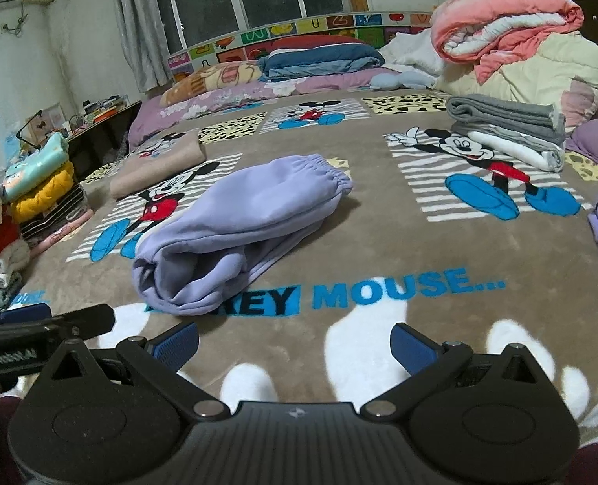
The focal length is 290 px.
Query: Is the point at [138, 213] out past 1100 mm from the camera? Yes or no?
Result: No
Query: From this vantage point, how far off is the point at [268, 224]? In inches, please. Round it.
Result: 11 in.
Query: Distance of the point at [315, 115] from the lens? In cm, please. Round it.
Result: Around 79 cm.
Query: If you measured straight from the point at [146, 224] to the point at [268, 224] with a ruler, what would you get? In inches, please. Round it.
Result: Estimated: 11 in.
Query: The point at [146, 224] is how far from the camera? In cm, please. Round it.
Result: Somewhere near 44 cm.
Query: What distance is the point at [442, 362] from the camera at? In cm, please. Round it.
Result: About 7 cm from the camera.
